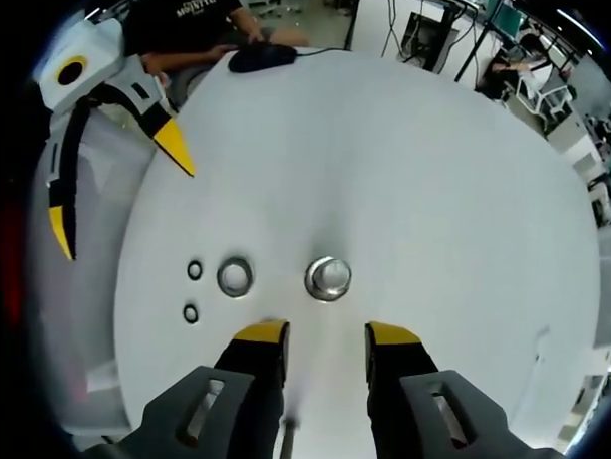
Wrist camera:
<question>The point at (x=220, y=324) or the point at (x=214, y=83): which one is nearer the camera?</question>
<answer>Of the point at (x=214, y=83) and the point at (x=220, y=324), the one nearer the lens is the point at (x=220, y=324).</answer>
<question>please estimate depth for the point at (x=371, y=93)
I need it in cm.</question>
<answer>From the lens, the point at (x=371, y=93) is about 23.6 cm away.</answer>
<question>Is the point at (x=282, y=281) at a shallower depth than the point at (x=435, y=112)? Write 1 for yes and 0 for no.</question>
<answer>1</answer>
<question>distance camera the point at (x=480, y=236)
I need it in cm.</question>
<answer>Along the camera's viewing axis, the point at (x=480, y=236) is 17.8 cm out.</answer>
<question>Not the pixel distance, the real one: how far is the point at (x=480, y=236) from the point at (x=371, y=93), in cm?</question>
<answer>distance from the point at (x=480, y=236) to the point at (x=371, y=93) is roughly 22.6 cm</answer>
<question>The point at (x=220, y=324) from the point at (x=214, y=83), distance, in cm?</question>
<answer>The 3D distance between the point at (x=220, y=324) and the point at (x=214, y=83) comes to 33.7 cm.</answer>
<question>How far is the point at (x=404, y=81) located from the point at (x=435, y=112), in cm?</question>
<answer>A string stretched from the point at (x=404, y=81) to the point at (x=435, y=112) would measure 7.4 cm.</answer>
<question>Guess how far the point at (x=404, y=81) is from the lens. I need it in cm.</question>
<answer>The distance between the lens and the point at (x=404, y=81) is 24.7 cm.</answer>
